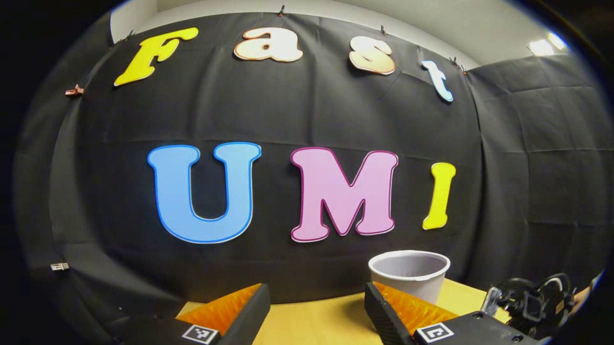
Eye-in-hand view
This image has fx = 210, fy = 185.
Question: Answer this for the image: the spot at pixel (468, 256) closer to the camera than the spot at pixel (381, 255)? Write 1 for yes and 0 for no.
Answer: 0

Question: Estimate the camera's range to the spot at pixel (402, 115). Give it in millimeters.
Answer: 584

Question: The spot at pixel (298, 301) closer than the spot at pixel (163, 188)? Write 1 for yes and 0 for no.
Answer: 0

Question: The spot at pixel (251, 239) is how far from the camera (millimeters)?
Answer: 451

Question: Distance from camera to the spot at pixel (475, 190): does it exceed 1200 mm? Write 1 for yes and 0 for no.
Answer: 0

Question: Please give distance of the spot at pixel (298, 301) from the spot at pixel (468, 256). Give it in millimeters.
Answer: 778

